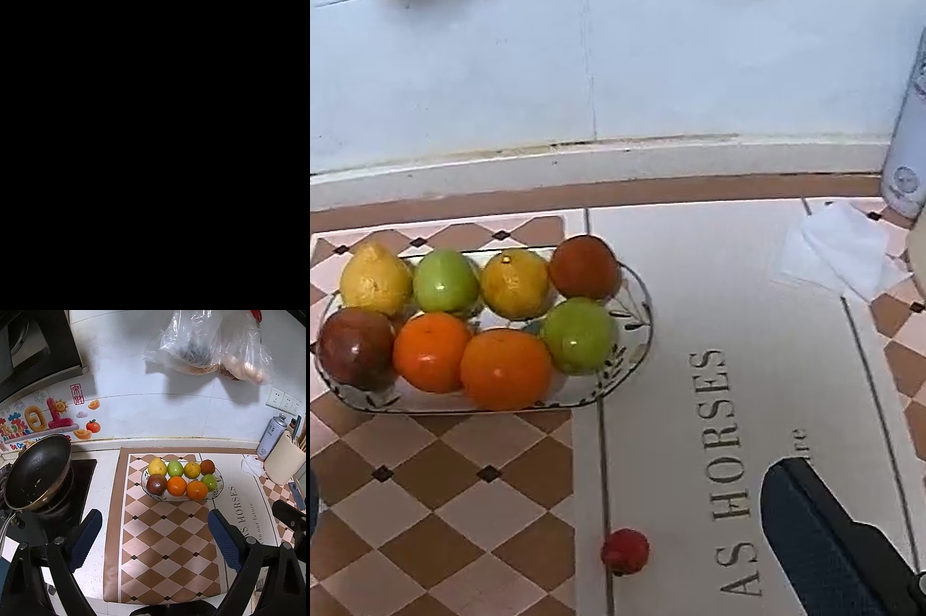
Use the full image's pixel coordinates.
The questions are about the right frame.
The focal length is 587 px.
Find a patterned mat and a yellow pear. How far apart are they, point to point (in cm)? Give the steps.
Patterned mat: at (446, 548), depth ≈ 38.2 cm
Yellow pear: at (376, 277), depth ≈ 45.9 cm
Gap across the image ≈ 20.2 cm
Depth gap = 45.9 - 38.2 = 7.7 cm
Total distance = √(gap across the image² + depth gap²) = √(20.2² + 7.7²) = 21.6 cm
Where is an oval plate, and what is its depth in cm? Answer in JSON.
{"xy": [641, 309], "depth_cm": 46.1}
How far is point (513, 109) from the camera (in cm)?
53.8
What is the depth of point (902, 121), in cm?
48.0
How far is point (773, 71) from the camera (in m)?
0.49
